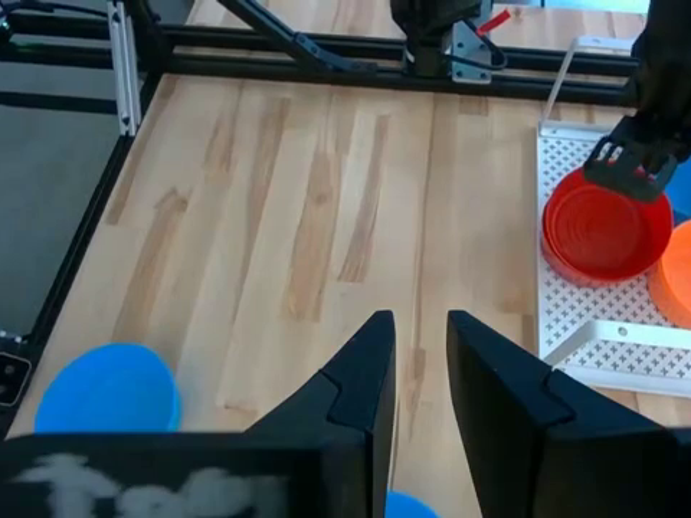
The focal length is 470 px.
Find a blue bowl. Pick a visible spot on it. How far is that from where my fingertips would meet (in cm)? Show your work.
Where the fingertips would meet: at (430, 335), depth ≈ 10.9 cm
Blue bowl: at (111, 393), depth ≈ 44.5 cm
Forward = object depth − fingertip depth = 44.5 − 10.9 = 33.6 cm
Right of the fingertips ≈ -27.2 cm
Down from the fingertips ≈ 11.3 cm
Total distance = √(forward² + right² + down²) = √(33.6² + (-27.2)² + 11.3²) = 44.7 cm
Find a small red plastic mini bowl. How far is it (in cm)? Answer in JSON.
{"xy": [608, 230], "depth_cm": 50.8}
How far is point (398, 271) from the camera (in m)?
0.507
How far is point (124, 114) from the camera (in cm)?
58.5
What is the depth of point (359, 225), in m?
0.533
